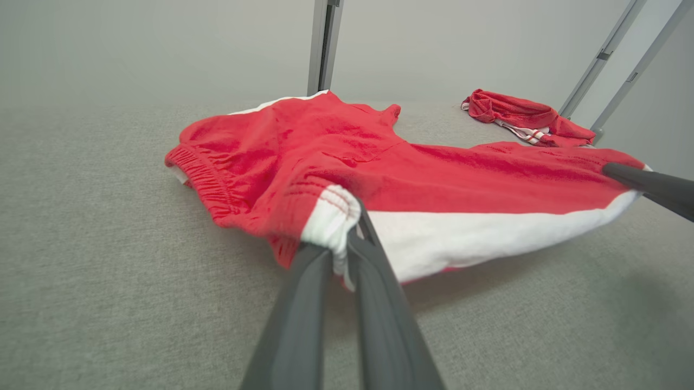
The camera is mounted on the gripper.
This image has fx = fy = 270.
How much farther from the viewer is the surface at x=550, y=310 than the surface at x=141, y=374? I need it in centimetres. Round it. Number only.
7
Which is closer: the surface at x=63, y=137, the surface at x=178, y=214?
surface at x=178, y=214
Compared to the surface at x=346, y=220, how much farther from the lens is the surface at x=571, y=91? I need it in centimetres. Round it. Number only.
98
